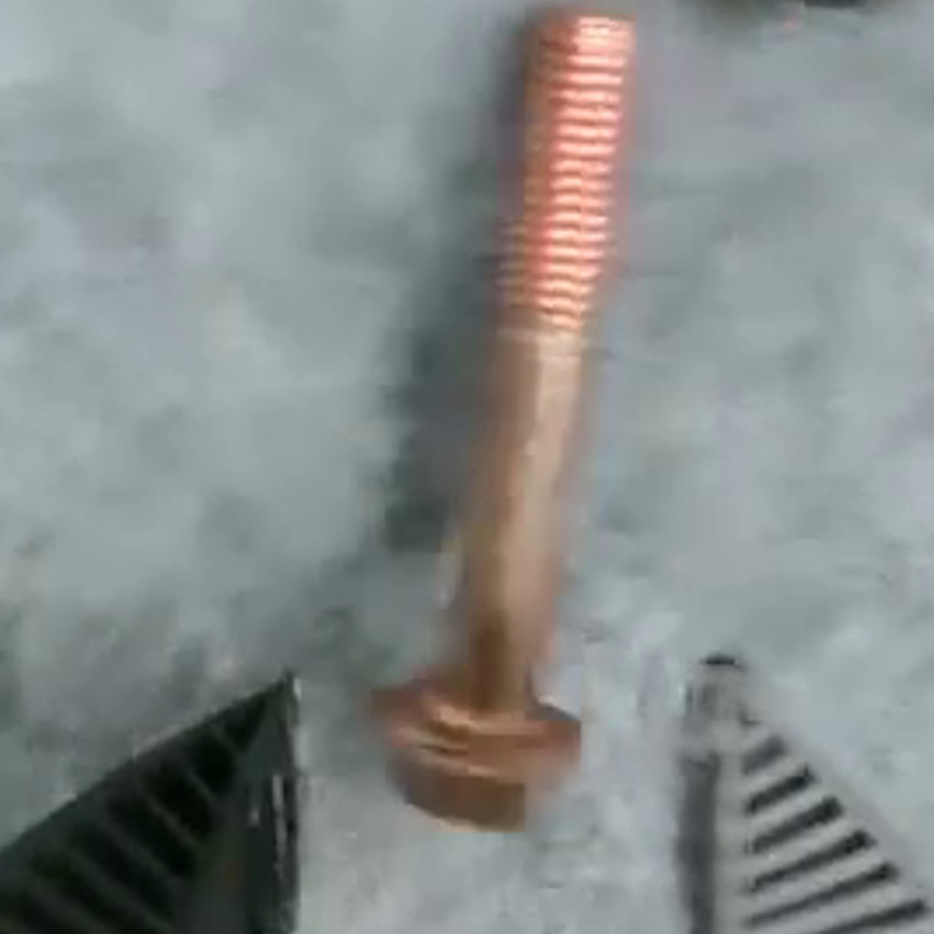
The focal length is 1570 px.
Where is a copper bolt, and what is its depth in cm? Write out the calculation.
Position in the image: (533, 358)
Edge pixels: (470, 828), (536, 12)
Size in the image = sqrt((536 - 470)^2 + (828 - 12)^2) = 819 px
True size ≈ 7.8 cm
Distance from the camera = focal length * true size / size in the image = 1570 * 7.8 / 819 = 15.0 cm
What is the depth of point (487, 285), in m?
0.154
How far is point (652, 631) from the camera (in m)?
0.169
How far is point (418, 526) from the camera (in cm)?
16.5
